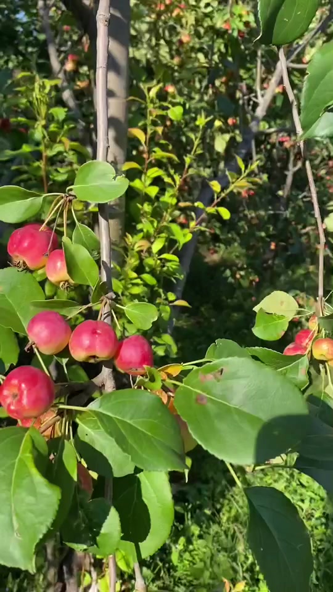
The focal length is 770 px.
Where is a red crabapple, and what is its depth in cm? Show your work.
Pixel: (93, 341)
Edges: (69, 345), (116, 338)
Span in the image = sqrt((116 - 69)^2 + (345 - 338)^2) = 48 px
Actual span: about 2.9 cm
Distance = focal length * actual span / span in the image = 770 * 2.9 / 48 = 46.5 cm
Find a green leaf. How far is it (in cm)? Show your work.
Pixel: (242, 411)
Edges: (176, 391), (305, 429)
Span in the image = sqrt((305 - 176)^2 + (429 - 391)^2) = 134 px
Actual span: about 7.2 cm
Distance = focal length * actual span / span in the image = 770 * 7.2 / 134 = 41.4 cm
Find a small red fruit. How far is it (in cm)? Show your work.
Pixel: (31, 246)
Edges: (10, 255), (56, 235)
Span in the image = sqrt((56 - 10)^2 + (255 - 235)^2) = 50 px
Actual span: about 3.4 cm
Distance = focal length * actual span / span in the image = 770 * 3.4 / 50 = 52.4 cm
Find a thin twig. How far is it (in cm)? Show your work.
Pixel: (308, 175)
Edges: (282, 47), (321, 314)
Span in the image = sqrt((321 - 282)^2 + (314 - 47)^2) = 270 px
Actual span: about 18.9 cm
Distance = focal length * actual span / span in the image = 770 * 18.9 / 270 = 53.9 cm
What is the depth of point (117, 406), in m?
0.420
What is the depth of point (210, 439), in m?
0.403
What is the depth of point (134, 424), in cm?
41.0
